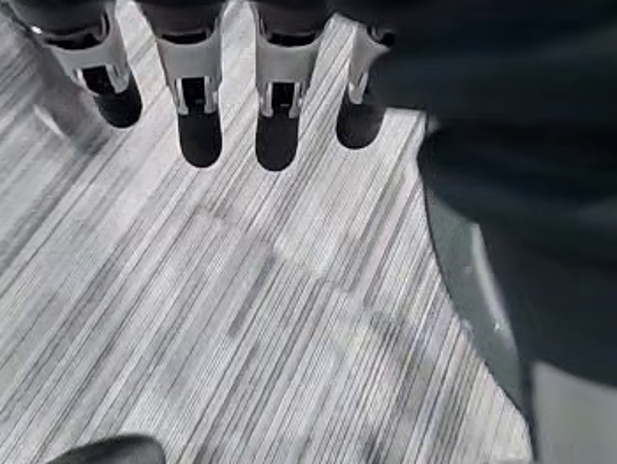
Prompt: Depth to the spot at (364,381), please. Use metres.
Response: 0.642 m

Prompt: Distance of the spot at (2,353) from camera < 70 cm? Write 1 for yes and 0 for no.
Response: 1

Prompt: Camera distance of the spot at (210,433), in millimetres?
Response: 563 mm

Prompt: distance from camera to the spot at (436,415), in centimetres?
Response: 66.0 cm

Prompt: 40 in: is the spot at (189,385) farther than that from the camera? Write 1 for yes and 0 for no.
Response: 0

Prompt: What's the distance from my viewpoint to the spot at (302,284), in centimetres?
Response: 65.5 cm

